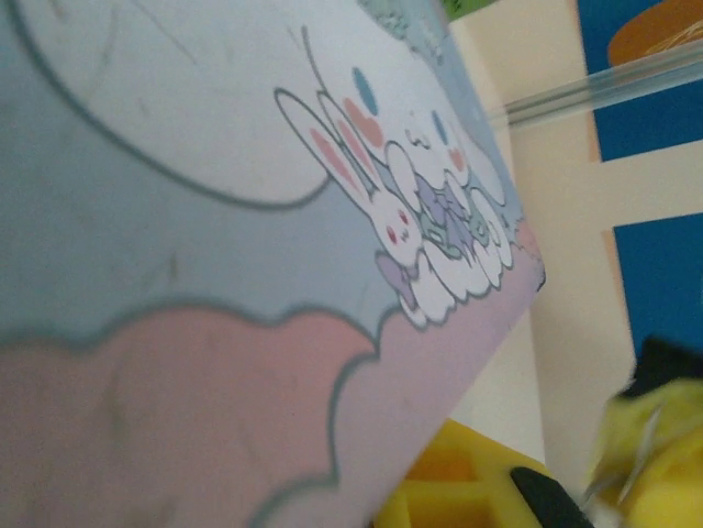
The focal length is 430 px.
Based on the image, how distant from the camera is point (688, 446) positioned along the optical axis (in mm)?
124

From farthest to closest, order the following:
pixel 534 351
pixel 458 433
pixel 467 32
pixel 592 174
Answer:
pixel 592 174, pixel 534 351, pixel 467 32, pixel 458 433

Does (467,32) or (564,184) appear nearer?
(467,32)

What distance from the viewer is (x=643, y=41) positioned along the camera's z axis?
633mm

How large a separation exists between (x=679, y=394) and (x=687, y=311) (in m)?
0.567

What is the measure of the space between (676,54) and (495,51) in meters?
0.272

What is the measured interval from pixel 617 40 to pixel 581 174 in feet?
0.652

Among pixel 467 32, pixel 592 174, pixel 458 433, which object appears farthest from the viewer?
pixel 592 174

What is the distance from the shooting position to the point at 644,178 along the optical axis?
2.159 feet

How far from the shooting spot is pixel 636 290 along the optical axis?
24.71 inches

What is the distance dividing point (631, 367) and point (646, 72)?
456 millimetres

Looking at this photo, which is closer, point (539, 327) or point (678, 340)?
point (678, 340)

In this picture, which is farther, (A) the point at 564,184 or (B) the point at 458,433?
(A) the point at 564,184

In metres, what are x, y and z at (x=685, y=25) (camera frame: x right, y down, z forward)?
(0.471, -0.333, 0.606)

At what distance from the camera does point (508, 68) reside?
0.684 metres

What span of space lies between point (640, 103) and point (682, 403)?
712 mm

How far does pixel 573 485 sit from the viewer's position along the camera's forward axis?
0.607 meters

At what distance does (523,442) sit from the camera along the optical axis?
19.30 inches

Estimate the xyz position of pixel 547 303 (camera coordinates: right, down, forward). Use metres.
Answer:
(0.310, 0.066, 0.684)

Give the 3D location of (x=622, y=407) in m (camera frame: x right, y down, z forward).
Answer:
(0.090, 0.049, 0.143)

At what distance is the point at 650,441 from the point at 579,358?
58.1cm

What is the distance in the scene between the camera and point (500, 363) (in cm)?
45.3

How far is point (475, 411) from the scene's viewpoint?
1.180 feet
